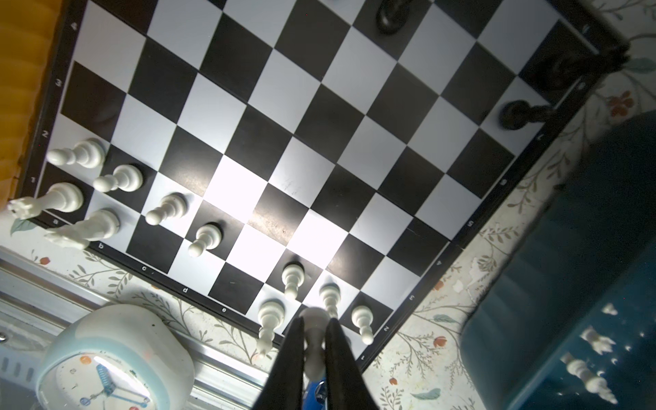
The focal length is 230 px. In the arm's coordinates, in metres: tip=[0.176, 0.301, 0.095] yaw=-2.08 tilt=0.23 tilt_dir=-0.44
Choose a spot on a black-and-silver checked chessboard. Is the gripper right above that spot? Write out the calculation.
Black-and-silver checked chessboard: pixel (322, 133)
Spot straight below the gripper: (313, 331)
Offset right in the image ≈ 0.004 m
Offset up in the image ≈ 0.075 m
Image right, in the arm's axes = (cos(yaw), sin(yaw)) = (cos(-2.08), sin(-2.08)) = (-0.487, -0.873)
Image up, in the arm's axes = (-sin(yaw), cos(yaw)) = (0.873, -0.487)
Move = offset right × image right + offset up × image up = 0.004 × (-0.487, -0.873) + 0.075 × (0.873, -0.487) = (0.064, -0.040) m
Goal = tip + move = (0.176, 0.301) + (0.064, -0.040) = (0.240, 0.261) m
Length of the move = √(0.064² + (-0.040)²) = 0.075 m
Lined up (within 0.02 m)? 0.075 ≥ 0.02, so no
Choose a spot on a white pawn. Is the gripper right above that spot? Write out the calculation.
White pawn: pixel (126, 178)
Spot straight below the gripper: (313, 331)
Offset right in the image ≈ -0.115 m
Offset up in the image ≈ 0.050 m
Image right, in the arm's axes = (cos(yaw), sin(yaw)) = (cos(-2.08), sin(-2.08)) = (-0.487, -0.873)
Image up, in the arm's axes = (-sin(yaw), cos(yaw)) = (0.873, -0.487)
Move = offset right × image right + offset up × image up = -0.115 × (-0.487, -0.873) + 0.050 × (0.873, -0.487) = (0.100, 0.076) m
Goal = tip + move = (0.176, 0.301) + (0.100, 0.076) = (0.276, 0.377) m
Length of the move = √(0.100² + 0.076²) = 0.126 m
Lined up (within 0.02 m)? 0.126 ≥ 0.02, so no
